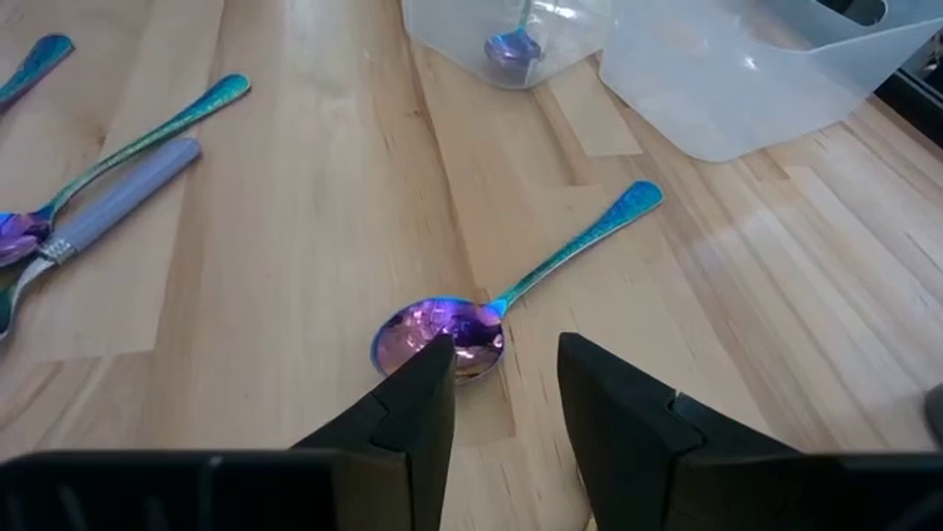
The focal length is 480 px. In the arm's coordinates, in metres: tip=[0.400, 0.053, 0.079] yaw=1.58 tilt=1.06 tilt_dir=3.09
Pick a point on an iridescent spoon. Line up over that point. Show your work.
Iridescent spoon: at (450, 316)
Going straight down, the gripper lands at: (467, 481)
Gap right in the picture ≈ -0.012 m
Gap up in the picture ≈ 0.054 m
Picture right, in the arm's axes = (cos(yaw), sin(yaw)) = (cos(1.58), sin(1.58)) = (-0.009, 1.000)
Picture up, in the arm's axes = (-sin(yaw), cos(yaw)) = (-1.000, -0.009)
Move = gap right × picture right + gap up × picture up = -0.012 × (-0.009, 1.000) + 0.054 × (-1.000, -0.009) = (-0.054, -0.012) m
Target = tip + move = (0.400, 0.053) + (-0.054, -0.012) = (0.346, 0.041) m
Length of the move = √((-0.054)² + (-0.012)²) = 0.055 m
Lined up to begin with (within 0.02 m)? 0.055 ≥ 0.02, so no
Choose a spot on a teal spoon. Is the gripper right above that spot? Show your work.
Teal spoon: at (53, 46)
Going straight down, the gripper lands at: (467, 481)
Gap right in the picture ≈ -0.276 m
Gap up in the picture ≈ 0.251 m
Picture right, in the arm's axes = (cos(yaw), sin(yaw)) = (cos(1.58), sin(1.58)) = (-0.009, 1.000)
Picture up, in the arm's axes = (-sin(yaw), cos(yaw)) = (-1.000, -0.009)
Move = gap right × picture right + gap up × picture up = -0.276 × (-0.009, 1.000) + 0.251 × (-1.000, -0.009) = (-0.249, -0.278) m
Target = tip + move = (0.400, 0.053) + (-0.249, -0.278) = (0.151, -0.225) m
Length of the move = √((-0.249)² + (-0.278)²) = 0.373 m
Lined up (within 0.02 m)? 0.373 ≥ 0.02, so no
